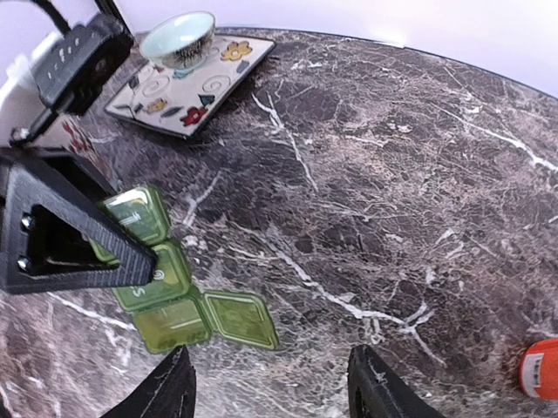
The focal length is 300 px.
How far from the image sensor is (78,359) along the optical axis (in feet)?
0.80

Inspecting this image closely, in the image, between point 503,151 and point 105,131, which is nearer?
point 503,151

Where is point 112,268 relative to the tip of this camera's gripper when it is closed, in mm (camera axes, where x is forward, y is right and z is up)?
(31, -74, 24)

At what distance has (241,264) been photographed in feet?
0.87

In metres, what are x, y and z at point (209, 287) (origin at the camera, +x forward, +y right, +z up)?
(0.259, -0.055, -0.070)

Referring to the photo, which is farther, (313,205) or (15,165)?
(313,205)

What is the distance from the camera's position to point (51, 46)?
0.10 meters

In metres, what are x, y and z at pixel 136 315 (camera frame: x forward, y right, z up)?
(0.137, -0.069, -0.055)

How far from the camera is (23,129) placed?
118 millimetres

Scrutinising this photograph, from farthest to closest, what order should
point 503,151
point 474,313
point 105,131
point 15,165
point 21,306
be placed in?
1. point 105,131
2. point 21,306
3. point 503,151
4. point 474,313
5. point 15,165

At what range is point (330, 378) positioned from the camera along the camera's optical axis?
20.5 cm

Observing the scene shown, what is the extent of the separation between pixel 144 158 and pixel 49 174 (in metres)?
0.26

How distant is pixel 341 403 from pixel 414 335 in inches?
3.11

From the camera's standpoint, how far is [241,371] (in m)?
0.22

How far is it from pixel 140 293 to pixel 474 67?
477 mm

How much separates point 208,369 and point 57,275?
16.0 cm

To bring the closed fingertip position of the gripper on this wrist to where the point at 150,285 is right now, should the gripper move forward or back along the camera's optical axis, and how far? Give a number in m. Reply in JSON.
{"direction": "forward", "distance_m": 0.041}

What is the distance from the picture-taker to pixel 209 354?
230mm

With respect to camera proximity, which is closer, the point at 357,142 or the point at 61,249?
the point at 61,249

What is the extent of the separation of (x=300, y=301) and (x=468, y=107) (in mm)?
304

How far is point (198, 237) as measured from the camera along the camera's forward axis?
28.5 centimetres

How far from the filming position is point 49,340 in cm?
25.9

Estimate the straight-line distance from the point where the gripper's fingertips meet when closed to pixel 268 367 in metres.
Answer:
0.14

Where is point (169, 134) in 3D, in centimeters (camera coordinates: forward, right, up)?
(33.8, -12.2, 9.0)

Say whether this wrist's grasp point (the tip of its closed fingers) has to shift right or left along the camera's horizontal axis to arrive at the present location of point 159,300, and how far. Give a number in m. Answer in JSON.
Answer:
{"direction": "left", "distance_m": 0.055}

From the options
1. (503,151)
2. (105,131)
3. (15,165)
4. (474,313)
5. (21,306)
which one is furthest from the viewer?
(105,131)

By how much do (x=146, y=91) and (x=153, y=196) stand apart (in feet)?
1.18
